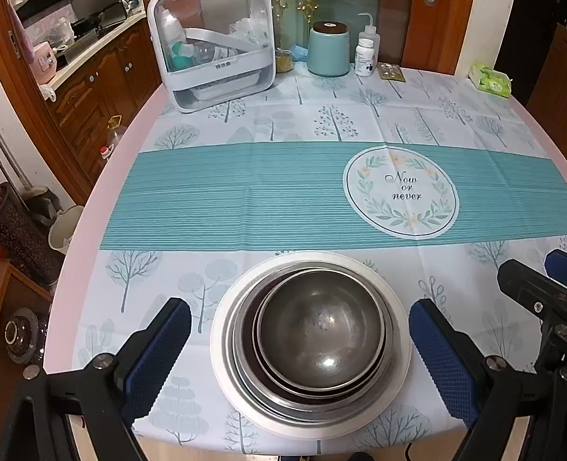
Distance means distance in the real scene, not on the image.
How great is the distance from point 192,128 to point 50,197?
3.839ft

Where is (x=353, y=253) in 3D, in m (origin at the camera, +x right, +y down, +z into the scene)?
(0.094, 0.031, 0.383)

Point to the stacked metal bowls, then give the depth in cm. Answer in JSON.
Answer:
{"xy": [320, 322], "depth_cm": 25.4}

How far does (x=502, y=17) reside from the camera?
0.509 metres

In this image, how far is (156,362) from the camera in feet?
0.283

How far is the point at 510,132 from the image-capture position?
1.791ft

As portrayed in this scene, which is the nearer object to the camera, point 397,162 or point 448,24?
point 397,162

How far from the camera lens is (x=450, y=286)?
0.344m

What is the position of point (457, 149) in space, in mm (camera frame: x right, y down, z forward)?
(357, -166, 503)

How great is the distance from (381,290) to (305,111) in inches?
16.38

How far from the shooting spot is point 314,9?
62.7 cm

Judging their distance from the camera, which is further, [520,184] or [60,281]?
[520,184]

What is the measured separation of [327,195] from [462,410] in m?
0.396

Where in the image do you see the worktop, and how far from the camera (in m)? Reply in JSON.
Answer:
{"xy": [215, 177], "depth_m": 0.475}

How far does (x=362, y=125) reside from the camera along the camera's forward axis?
545 millimetres

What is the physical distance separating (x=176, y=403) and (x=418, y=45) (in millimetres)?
1017

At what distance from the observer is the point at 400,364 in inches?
10.92

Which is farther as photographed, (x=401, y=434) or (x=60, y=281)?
(x=60, y=281)

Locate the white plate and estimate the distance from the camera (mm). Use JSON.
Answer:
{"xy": [223, 355], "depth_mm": 294}

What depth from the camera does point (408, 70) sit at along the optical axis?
0.714m
